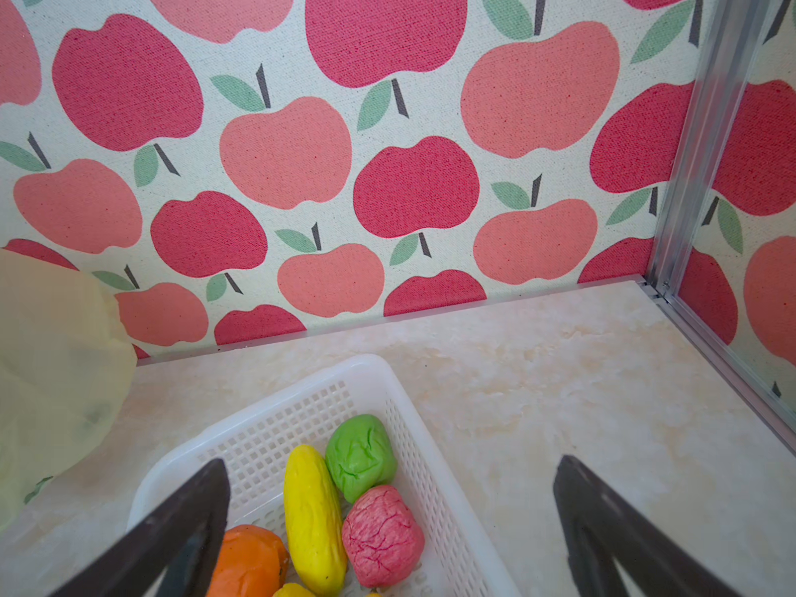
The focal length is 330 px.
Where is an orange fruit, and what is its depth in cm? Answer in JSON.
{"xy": [254, 556], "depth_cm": 28.8}
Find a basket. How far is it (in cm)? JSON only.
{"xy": [254, 438], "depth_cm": 36.1}
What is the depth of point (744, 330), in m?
0.42
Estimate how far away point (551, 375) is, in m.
0.42
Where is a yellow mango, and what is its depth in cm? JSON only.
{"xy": [311, 500], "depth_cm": 31.5}
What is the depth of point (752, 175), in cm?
37.8
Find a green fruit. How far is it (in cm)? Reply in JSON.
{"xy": [360, 458], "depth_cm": 32.7}
